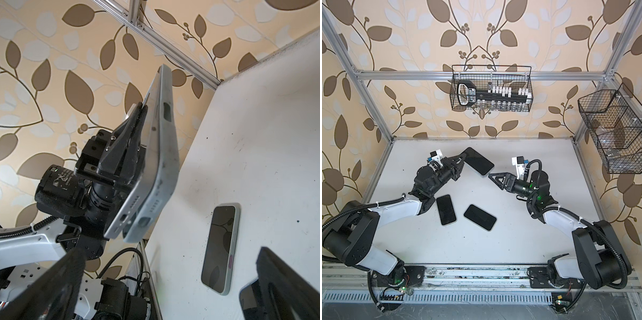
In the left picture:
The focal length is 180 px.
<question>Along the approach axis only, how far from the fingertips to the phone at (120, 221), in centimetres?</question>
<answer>1.3 centimetres</answer>
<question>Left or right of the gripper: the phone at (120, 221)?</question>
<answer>left</answer>
